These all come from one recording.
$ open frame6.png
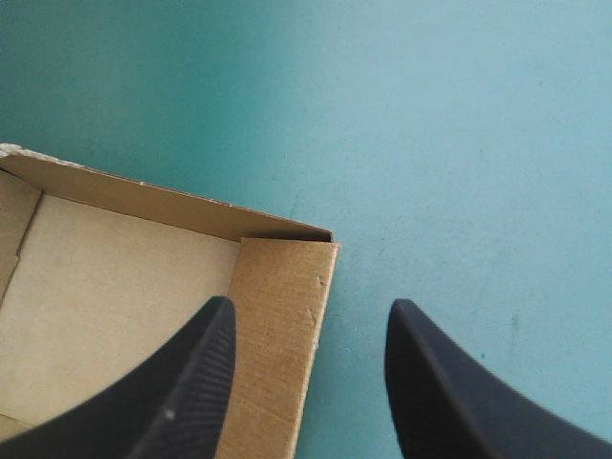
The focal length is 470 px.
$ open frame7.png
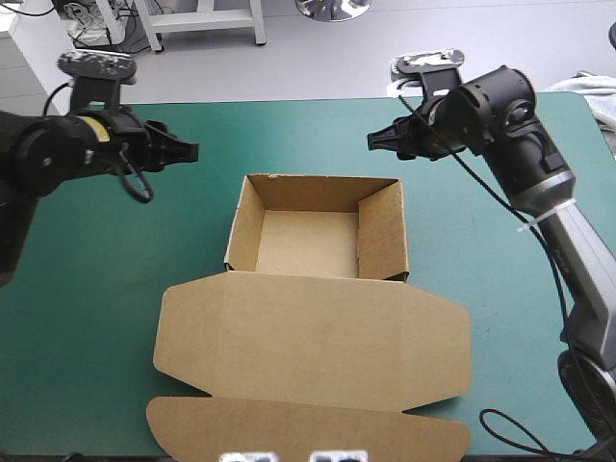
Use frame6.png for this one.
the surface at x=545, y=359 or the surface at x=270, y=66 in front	the surface at x=545, y=359
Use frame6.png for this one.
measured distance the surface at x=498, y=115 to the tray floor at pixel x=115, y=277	35 centimeters
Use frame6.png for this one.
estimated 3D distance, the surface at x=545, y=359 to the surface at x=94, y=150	40 centimeters
